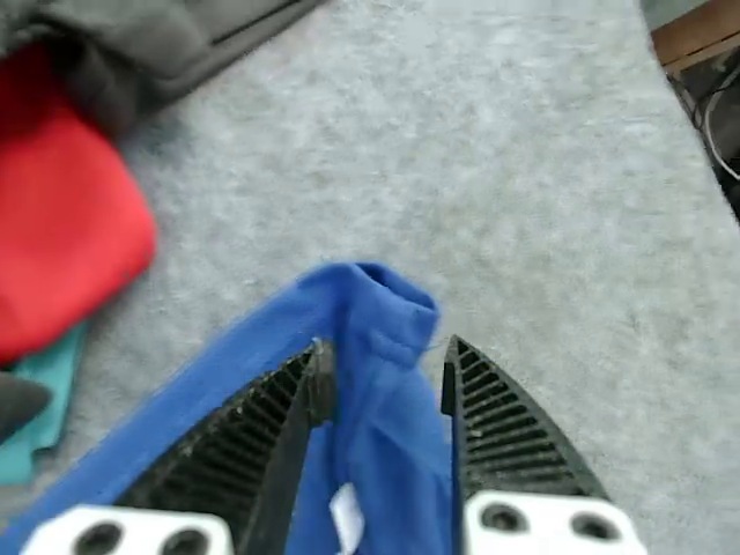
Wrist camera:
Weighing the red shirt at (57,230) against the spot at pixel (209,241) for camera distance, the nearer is the red shirt at (57,230).
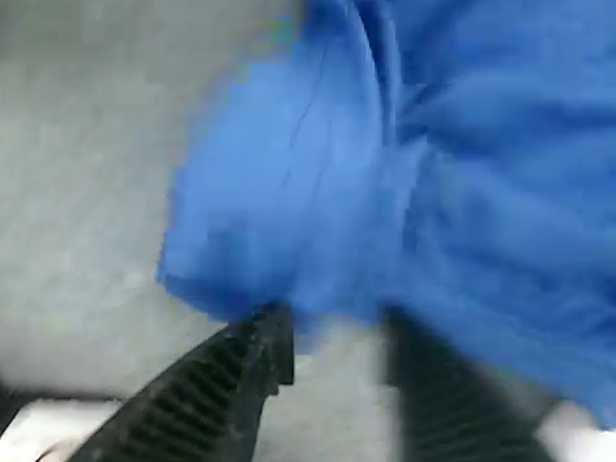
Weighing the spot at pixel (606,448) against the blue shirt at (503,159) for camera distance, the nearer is the blue shirt at (503,159).
